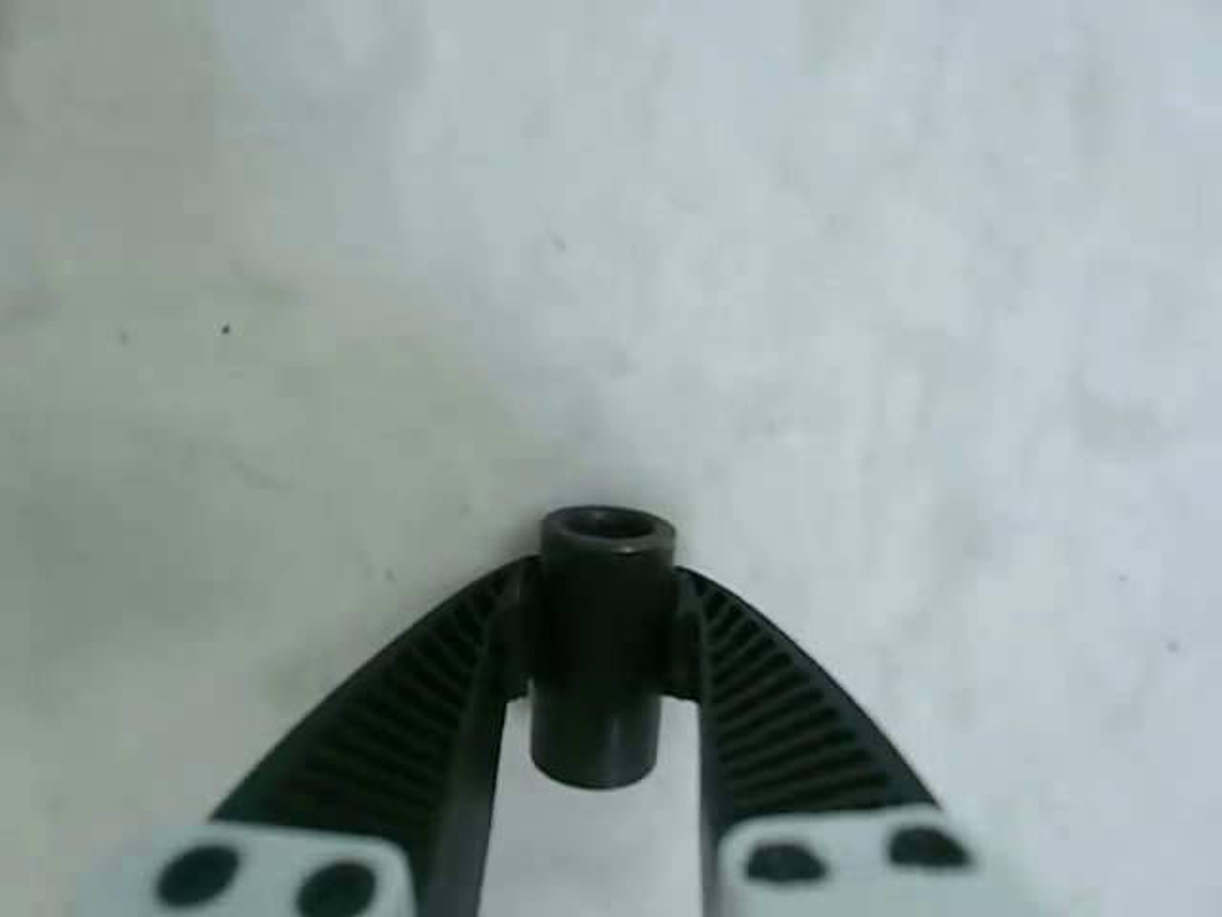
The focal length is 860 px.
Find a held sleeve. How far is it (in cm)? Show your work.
Location: (606, 652)
Edge pixels: (582, 788), (618, 507)
Span in pixels = √((618 − 582)² + (788 − 507)²) = 283 px
True span ≈ 3.8 cm
Distance from the camera = focal length × true span ÷ span in pixels = 860 × 3.8 ÷ 283 = 11.5 cm
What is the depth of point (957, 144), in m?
0.109
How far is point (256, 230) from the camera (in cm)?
10.9
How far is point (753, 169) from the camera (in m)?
0.109
